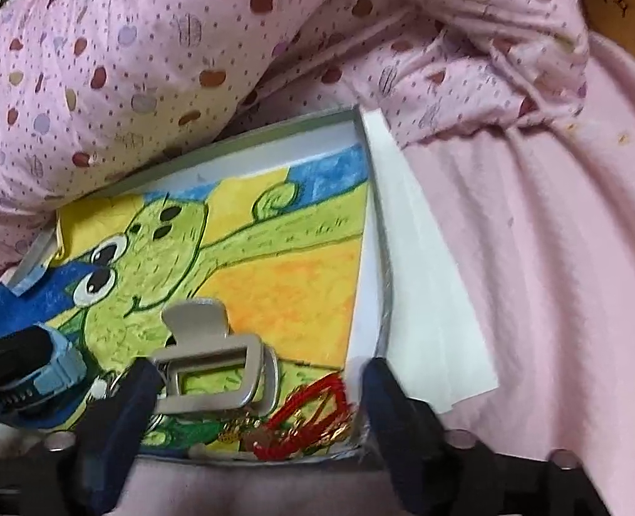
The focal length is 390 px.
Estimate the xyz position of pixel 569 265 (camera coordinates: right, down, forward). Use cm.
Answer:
(12.2, 0.3, 15.7)

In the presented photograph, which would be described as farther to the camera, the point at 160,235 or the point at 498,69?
the point at 160,235

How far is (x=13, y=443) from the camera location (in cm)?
19.1

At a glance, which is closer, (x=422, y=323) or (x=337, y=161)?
(x=422, y=323)

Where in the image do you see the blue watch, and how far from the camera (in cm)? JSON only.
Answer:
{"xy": [60, 374], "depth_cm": 19.3}

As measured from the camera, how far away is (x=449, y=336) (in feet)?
0.54

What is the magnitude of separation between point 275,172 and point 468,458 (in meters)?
0.27

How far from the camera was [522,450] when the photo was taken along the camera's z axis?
0.12 metres

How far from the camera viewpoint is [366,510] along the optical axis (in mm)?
124

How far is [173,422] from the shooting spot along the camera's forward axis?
0.17 metres

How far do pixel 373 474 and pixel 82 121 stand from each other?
0.32 meters

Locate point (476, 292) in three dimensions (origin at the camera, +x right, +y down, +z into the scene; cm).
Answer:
(7.7, 1.6, 17.4)

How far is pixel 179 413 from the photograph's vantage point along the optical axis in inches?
5.88

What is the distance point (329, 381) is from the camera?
15.0cm

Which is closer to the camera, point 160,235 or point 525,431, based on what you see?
point 525,431

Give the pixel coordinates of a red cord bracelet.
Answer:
(310, 415)

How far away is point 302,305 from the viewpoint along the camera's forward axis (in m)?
0.21

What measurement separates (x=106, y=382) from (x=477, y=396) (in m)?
0.21

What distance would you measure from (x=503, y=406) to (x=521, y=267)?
0.230 ft
